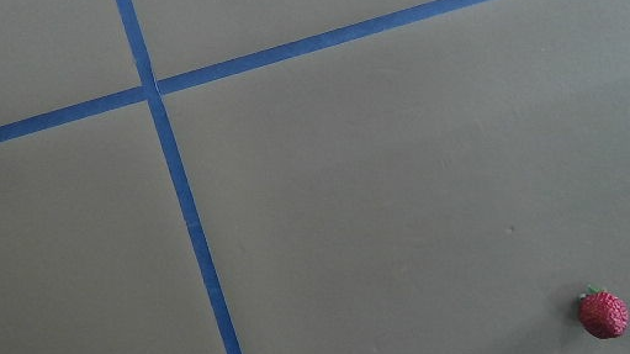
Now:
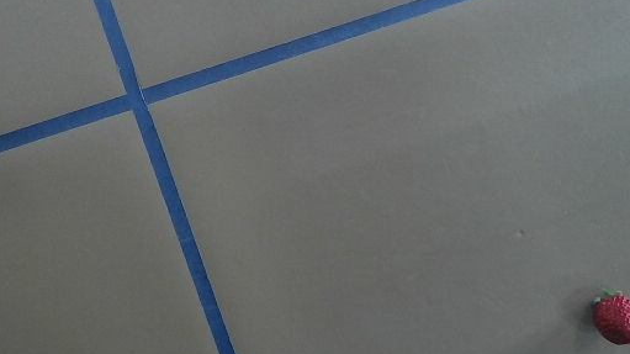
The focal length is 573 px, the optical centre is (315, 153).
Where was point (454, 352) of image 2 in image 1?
[444, 341]
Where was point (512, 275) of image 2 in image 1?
[501, 270]
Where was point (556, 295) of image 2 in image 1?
[543, 290]
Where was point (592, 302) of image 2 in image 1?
[577, 298]
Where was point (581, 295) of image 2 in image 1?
[567, 290]
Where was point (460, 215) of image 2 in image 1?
[454, 210]
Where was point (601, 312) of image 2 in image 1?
[585, 307]
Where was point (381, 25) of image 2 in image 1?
[384, 28]
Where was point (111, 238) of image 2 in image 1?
[122, 221]
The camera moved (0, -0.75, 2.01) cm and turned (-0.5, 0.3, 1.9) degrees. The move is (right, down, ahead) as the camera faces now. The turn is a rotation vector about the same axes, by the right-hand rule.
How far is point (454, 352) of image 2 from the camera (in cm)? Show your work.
Match in image 1: (444, 341)
Lens distortion: small
Corrected for the turn = (444, 341) rotated by (0.5, -0.3, -1.9) degrees = (447, 331)
Shift in y = 331 - 352 = -21 px
Pixels from centre = 331 - 153 = 178 px
Depth = (focal length · move down - pixels from centre · move ahead) / shift = (573 · (-0.75) - 178 · 2.01) / (-21) = (-429.75 - 357.78) / (-21) = -787.53 / (-21) = 37.5 cm
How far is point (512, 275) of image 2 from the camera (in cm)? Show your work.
Match in image 1: (501, 270)
Lens distortion: small
Corrected for the turn = (501, 270) rotated by (0.5, -0.3, -1.9) degrees = (501, 258)
Shift in y = 258 - 275 = -17 px
Pixels from centre = 258 - 153 = 105 px
Depth = (focal length · move down - pixels from centre · move ahead) / shift = (573 · (-0.75) - 105 · 2.01) / (-17) = (-429.75 - 211.05) / (-17) = -640.8 / (-17) = 37.7 cm
